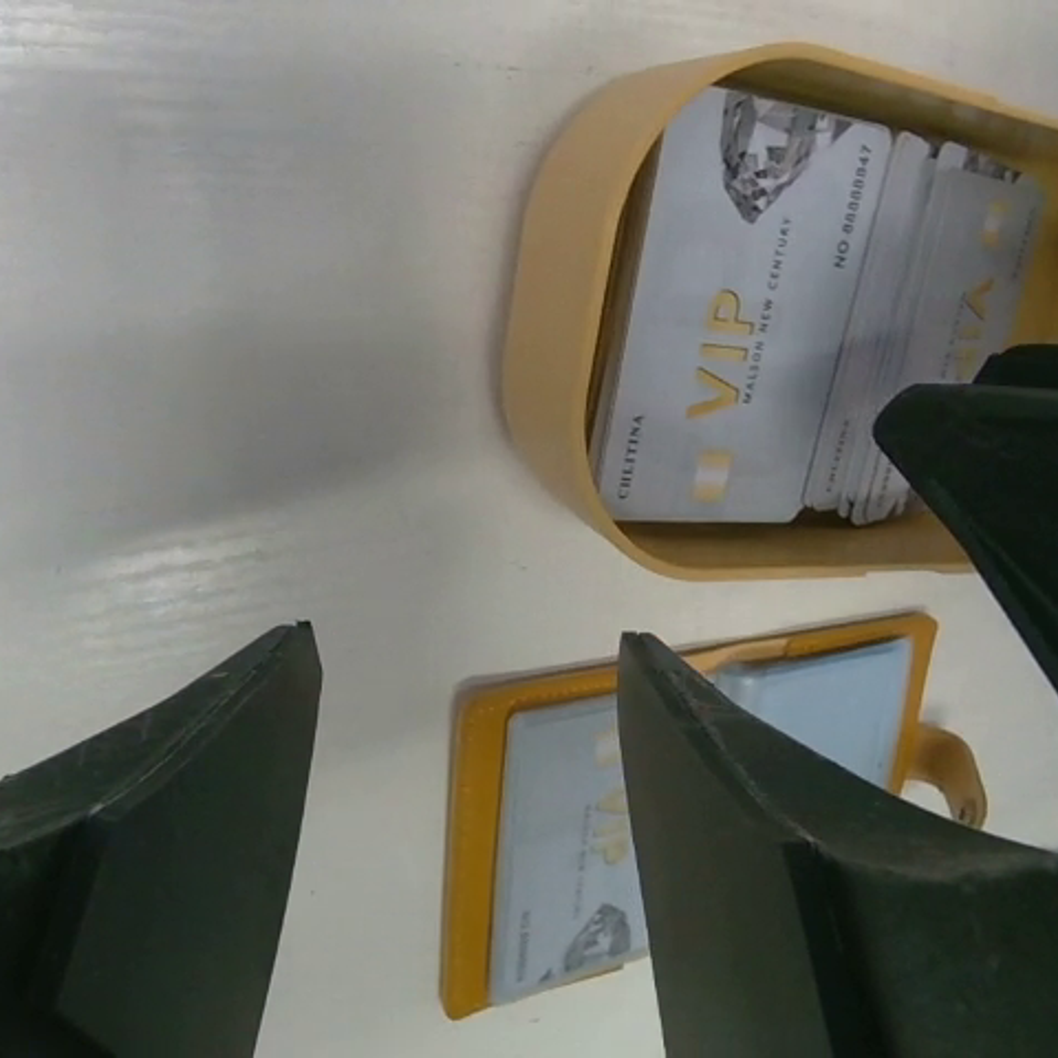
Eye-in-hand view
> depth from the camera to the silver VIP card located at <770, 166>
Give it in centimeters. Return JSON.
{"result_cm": 19.0}
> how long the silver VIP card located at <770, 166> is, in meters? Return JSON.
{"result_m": 0.086}
